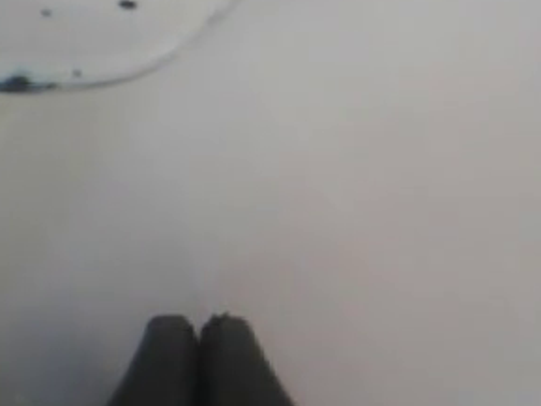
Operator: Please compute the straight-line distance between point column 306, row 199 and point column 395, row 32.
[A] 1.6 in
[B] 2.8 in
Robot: A
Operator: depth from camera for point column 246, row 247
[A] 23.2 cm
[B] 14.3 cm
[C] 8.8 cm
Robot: B
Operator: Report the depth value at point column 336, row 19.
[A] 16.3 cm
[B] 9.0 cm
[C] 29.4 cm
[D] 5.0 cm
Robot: A
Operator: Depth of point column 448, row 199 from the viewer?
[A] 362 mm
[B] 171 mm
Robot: B
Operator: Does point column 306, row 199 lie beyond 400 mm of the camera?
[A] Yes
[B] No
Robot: B
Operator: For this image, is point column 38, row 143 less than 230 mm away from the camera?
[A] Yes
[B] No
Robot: A
